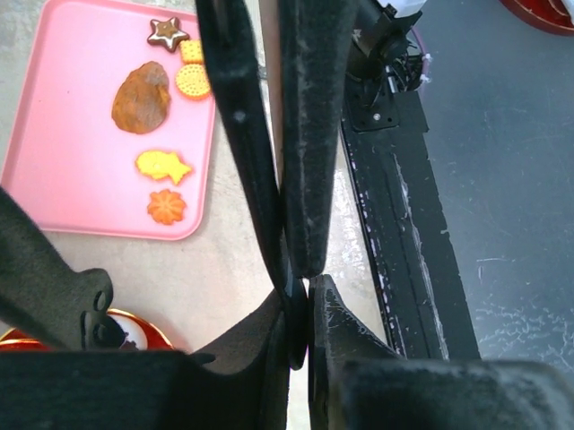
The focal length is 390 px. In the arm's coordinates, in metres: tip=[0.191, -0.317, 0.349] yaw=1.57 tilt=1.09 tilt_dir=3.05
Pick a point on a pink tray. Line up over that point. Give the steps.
Pink tray: at (73, 181)
Spot straight below the gripper: (274, 306)
Offset right in the image ≈ -0.241 m
Offset up in the image ≈ 0.141 m
Image right, in the arm's axes = (cos(yaw), sin(yaw)) = (cos(1.57), sin(1.57)) = (0.001, 1.000)
Image up, in the arm's axes = (-sin(yaw), cos(yaw)) = (-1.000, 0.001)
Move = offset right × image right + offset up × image up = -0.241 × (0.001, 1.000) + 0.141 × (-1.000, 0.001) = (-0.141, -0.241) m
New position = tip + move = (0.191, -0.317) + (-0.141, -0.241) = (0.050, -0.558) m
Distance to move = √((-0.141)² + (-0.241)²) = 0.279 m
Already lined up (within 0.02 m)? 0.279 ≥ 0.02, so no
